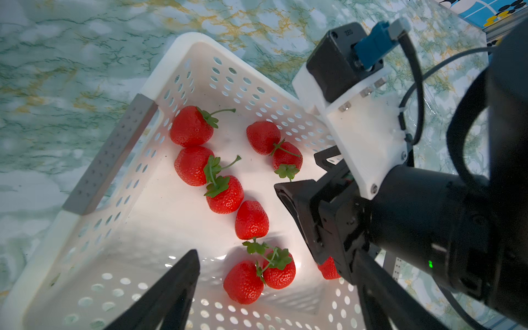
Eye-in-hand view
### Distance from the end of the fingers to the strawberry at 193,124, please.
0.149m

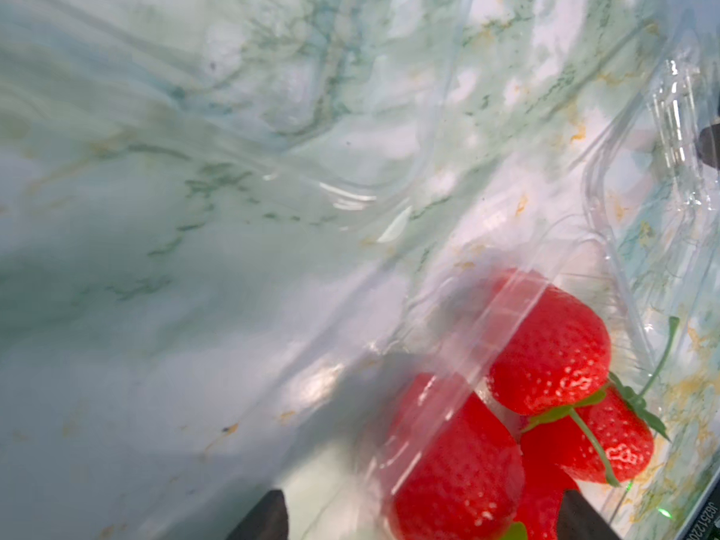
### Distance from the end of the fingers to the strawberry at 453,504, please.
0.016m

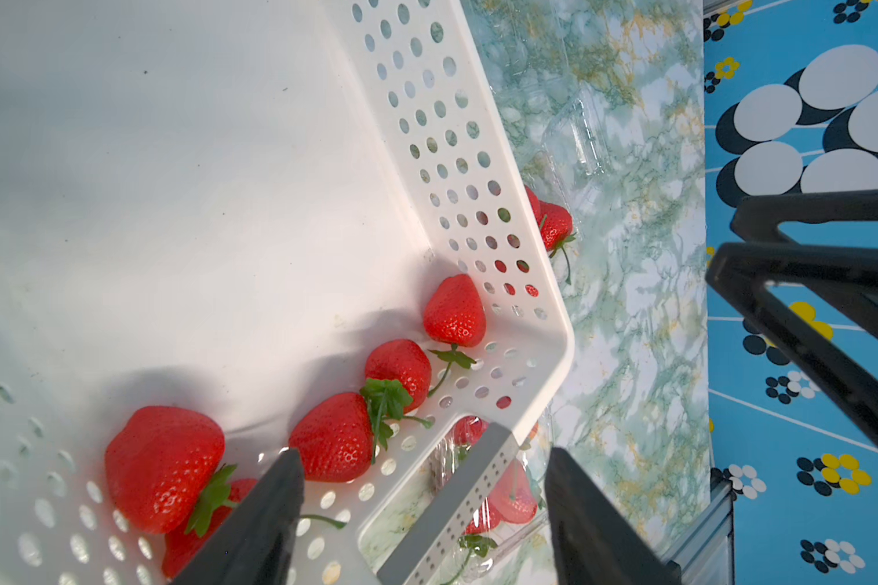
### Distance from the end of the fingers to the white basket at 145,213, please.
0.156m

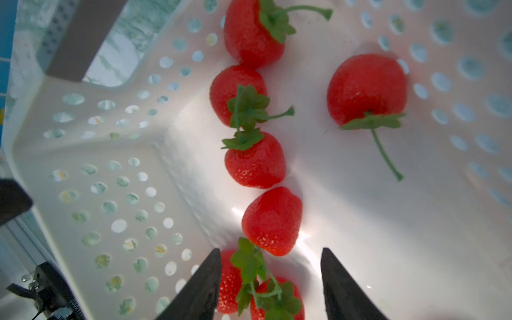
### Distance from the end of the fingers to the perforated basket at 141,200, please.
0.126m

